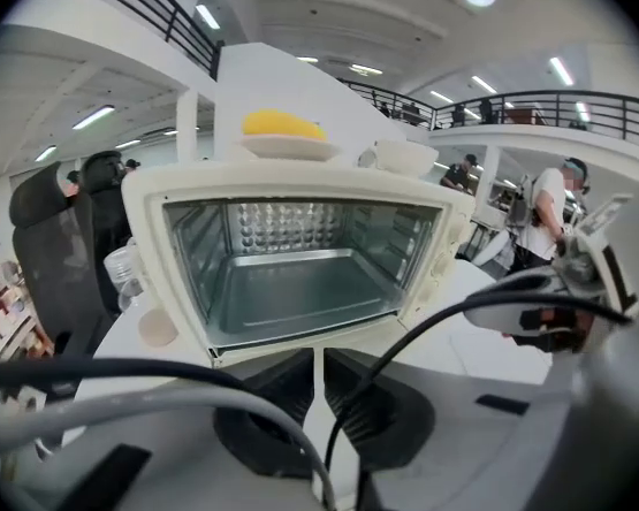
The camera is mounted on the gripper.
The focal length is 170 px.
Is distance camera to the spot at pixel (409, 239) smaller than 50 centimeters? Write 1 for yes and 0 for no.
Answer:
1
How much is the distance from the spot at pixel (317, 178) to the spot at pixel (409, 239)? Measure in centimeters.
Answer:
Around 21.1 centimeters.
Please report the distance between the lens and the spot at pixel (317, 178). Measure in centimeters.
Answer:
Its depth is about 13.3 centimeters.
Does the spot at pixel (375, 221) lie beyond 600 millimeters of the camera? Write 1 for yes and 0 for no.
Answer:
0
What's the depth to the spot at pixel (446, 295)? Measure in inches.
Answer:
17.2 inches or so.
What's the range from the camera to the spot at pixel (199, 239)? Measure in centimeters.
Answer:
Roughly 19.5 centimeters from the viewpoint.
